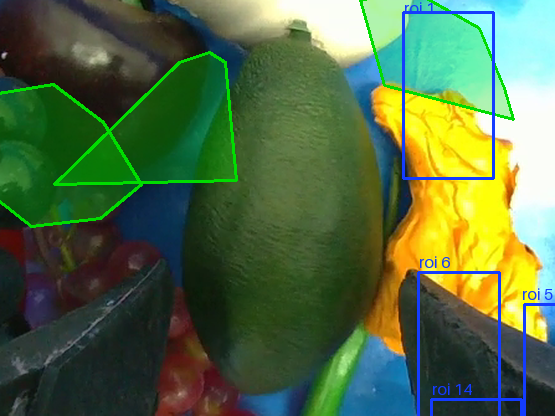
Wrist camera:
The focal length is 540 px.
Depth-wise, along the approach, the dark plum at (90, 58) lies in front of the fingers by 2.8 centimetres.
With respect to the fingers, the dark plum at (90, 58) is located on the left.
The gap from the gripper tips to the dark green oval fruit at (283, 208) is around 3.2 centimetres.
